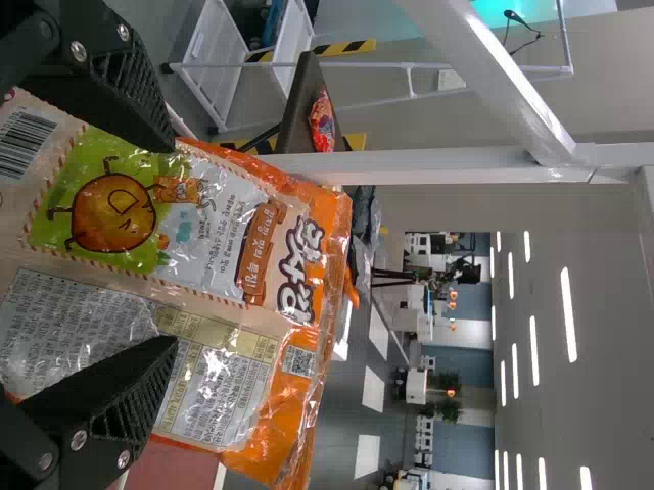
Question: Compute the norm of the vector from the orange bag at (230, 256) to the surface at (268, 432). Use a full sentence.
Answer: The distance from the orange bag at (230, 256) to the surface at (268, 432) is 0.09 m.

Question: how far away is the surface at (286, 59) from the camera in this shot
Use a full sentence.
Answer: Along the camera's viewing axis, the surface at (286, 59) is 1.74 m out.

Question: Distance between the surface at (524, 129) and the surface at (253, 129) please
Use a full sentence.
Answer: The real-world distance between the surface at (524, 129) and the surface at (253, 129) is approximately 1.88 m.

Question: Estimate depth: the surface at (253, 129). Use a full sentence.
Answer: The surface at (253, 129) is at a depth of 1.94 m.

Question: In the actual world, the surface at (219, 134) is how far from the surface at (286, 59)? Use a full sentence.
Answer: The actual distance between the surface at (219, 134) and the surface at (286, 59) is close to 0.51 m.

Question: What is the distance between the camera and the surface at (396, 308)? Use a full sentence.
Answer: The distance between the lens and the surface at (396, 308) is 6.83 m.

